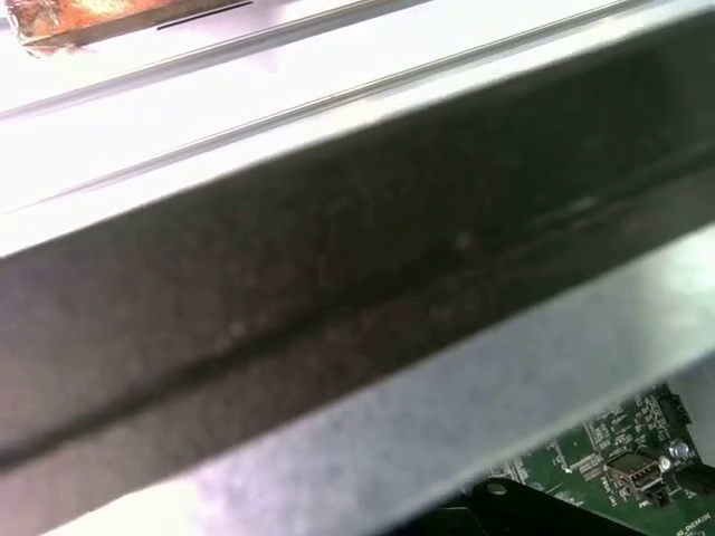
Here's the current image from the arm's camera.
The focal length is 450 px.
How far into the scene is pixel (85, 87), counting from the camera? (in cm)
18.6cm
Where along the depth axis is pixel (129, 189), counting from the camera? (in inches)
7.4in
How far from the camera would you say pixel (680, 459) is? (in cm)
18.5cm
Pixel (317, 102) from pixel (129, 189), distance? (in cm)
9.2cm
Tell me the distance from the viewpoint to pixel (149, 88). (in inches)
7.5in
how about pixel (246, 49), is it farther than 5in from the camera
yes
